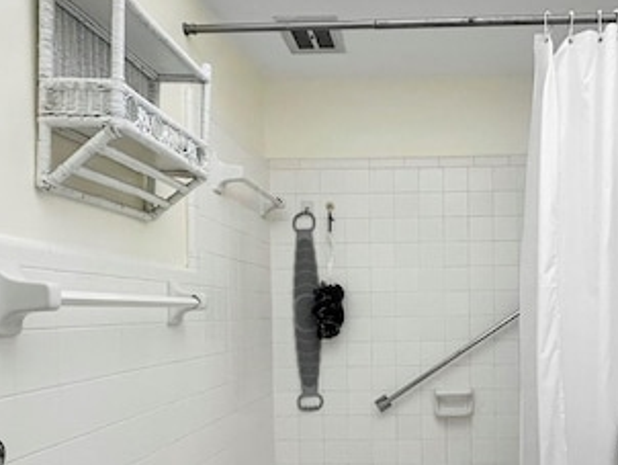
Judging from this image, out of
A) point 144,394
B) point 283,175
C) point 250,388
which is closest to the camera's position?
point 144,394

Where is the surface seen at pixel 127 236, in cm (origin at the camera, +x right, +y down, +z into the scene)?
(-42, 2, 165)

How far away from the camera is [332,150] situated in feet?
9.67

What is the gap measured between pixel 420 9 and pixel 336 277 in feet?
3.82

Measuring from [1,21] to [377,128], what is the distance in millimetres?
1844

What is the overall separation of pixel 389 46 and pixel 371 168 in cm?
54

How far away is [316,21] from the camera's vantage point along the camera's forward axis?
2180 millimetres

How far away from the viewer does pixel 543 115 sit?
1.88 metres

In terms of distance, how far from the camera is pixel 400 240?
284cm

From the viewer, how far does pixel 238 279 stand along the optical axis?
249 cm

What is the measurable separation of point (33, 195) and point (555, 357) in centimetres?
137

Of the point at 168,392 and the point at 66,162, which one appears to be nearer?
the point at 66,162

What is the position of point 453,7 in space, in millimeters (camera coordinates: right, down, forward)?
(519, -774, 2280)

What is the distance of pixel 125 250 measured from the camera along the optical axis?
5.36 ft

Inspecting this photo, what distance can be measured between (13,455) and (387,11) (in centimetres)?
183

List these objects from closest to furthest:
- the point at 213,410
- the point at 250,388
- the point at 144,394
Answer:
the point at 144,394 < the point at 213,410 < the point at 250,388

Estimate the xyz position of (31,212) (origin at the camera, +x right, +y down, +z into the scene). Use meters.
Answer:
(-0.49, -0.02, 1.30)

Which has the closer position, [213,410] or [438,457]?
[213,410]

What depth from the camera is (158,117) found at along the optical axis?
58.6 inches

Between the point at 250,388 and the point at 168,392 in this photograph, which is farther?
the point at 250,388

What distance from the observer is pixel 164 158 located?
5.25 ft

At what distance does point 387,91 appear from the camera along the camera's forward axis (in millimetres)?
2927

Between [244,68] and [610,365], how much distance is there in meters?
1.84
